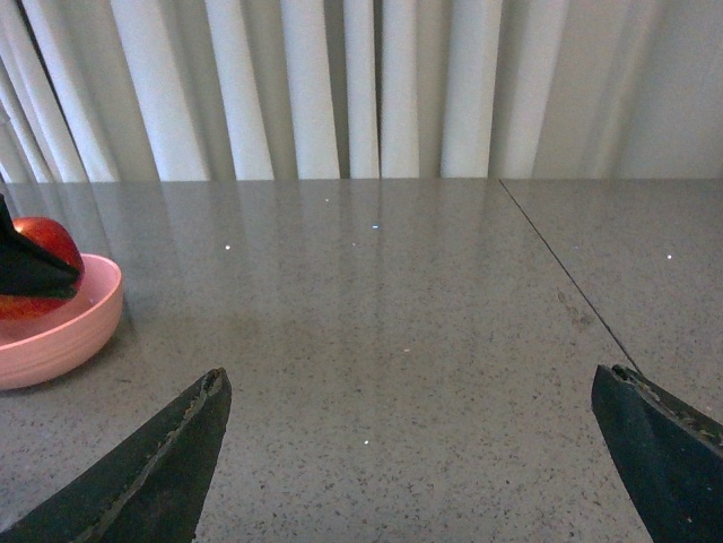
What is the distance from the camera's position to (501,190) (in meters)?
0.662

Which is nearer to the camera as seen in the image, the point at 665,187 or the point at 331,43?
the point at 331,43

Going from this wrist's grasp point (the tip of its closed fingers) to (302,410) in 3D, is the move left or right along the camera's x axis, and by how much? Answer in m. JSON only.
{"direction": "left", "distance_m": 0.046}

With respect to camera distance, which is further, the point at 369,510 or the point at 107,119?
the point at 107,119

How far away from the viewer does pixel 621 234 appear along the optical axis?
1.719 feet

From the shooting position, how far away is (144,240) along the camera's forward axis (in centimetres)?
52.5

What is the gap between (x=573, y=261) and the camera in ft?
1.527

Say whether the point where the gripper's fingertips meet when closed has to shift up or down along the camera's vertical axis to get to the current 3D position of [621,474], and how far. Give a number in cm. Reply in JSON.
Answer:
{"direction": "down", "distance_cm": 1.8}

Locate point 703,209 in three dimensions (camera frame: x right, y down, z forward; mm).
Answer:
(456, -90, 595)

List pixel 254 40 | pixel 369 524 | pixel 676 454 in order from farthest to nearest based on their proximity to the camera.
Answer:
pixel 254 40 > pixel 369 524 > pixel 676 454

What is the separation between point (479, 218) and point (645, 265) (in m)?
0.191

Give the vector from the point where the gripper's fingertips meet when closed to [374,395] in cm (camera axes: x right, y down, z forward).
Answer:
(0.0, 5.6, 20.0)

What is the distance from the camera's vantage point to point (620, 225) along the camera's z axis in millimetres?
548

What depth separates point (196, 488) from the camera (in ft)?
0.275

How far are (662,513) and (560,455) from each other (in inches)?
7.68

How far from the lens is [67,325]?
27.9 cm

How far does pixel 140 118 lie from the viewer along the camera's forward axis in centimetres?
68.7

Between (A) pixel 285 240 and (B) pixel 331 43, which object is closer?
(A) pixel 285 240

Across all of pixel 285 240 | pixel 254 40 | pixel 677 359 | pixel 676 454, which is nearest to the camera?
pixel 676 454

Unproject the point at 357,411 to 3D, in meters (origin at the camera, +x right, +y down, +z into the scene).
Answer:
(-0.003, 0.086, 0.288)

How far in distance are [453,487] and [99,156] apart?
70.7 centimetres

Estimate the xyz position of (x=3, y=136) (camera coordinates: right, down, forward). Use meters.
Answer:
(-0.544, -0.214, 0.677)

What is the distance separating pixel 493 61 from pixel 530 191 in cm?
19.1

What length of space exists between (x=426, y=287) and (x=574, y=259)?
17.2cm

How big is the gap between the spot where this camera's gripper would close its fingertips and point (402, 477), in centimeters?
16.9

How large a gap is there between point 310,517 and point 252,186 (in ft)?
1.773

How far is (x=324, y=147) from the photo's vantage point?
684mm
